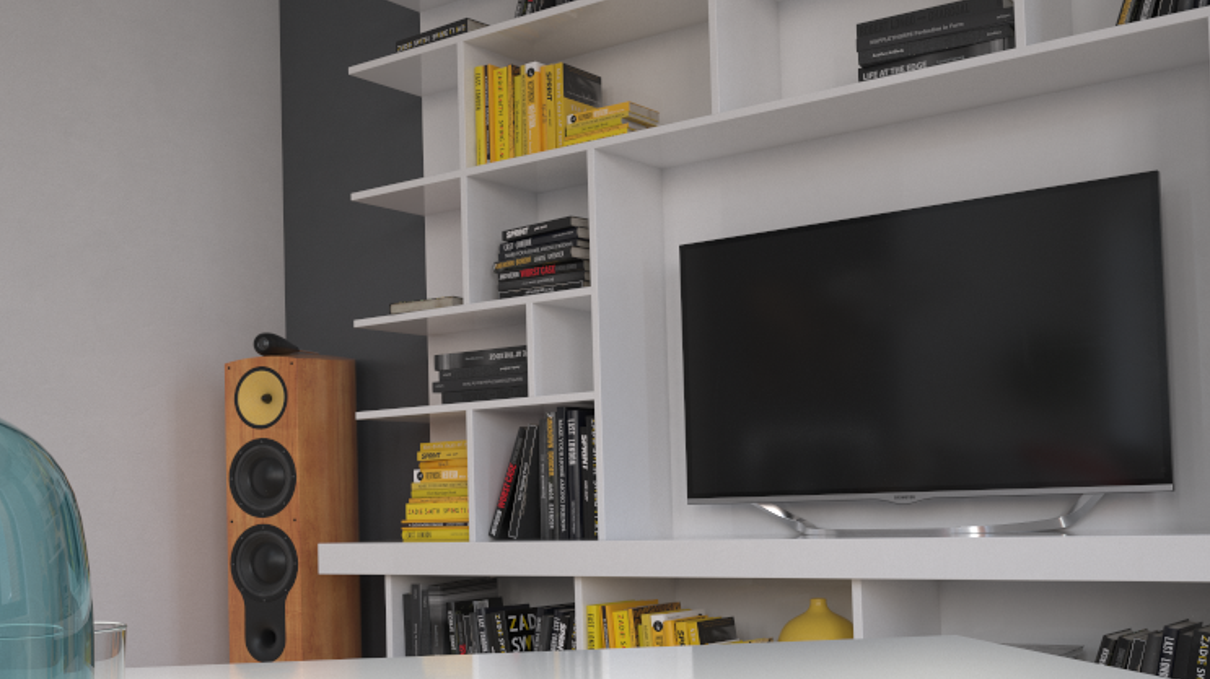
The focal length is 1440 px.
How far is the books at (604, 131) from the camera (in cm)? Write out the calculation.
Endpoints: (562, 142), (646, 126)
Physical size ~ 21.2 cm
Size in pixels = sqrt((646 - 562)**2 + (142 - 126)**2) = 86 px
Depth = focal length * physical size / size in pixels = 1440 * 21.2 / 86 = 355.0 cm
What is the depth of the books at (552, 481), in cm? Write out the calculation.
Endpoints: (551, 410), (556, 540)
Physical size ~ 32.7 cm
Size in pixels = sqrt((556 - 551)**2 + (540 - 410)**2) = 130 px
Depth = focal length * physical size / size in pixels = 1440 * 32.7 / 130 = 362.2 cm
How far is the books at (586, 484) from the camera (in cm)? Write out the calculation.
Endpoints: (586, 413), (589, 540)
Physical size ~ 31.4 cm
Size in pixels = sqrt((589 - 586)**2 + (540 - 413)**2) = 127 px
Depth = focal length * physical size / size in pixels = 1440 * 31.4 / 127 = 356.0 cm
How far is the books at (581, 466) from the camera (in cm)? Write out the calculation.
Endpoints: (580, 409), (582, 539)
Physical size ~ 32.6 cm
Size in pixels = sqrt((582 - 580)**2 + (539 - 409)**2) = 130 px
Depth = focal length * physical size / size in pixels = 1440 * 32.6 / 130 = 361.1 cm
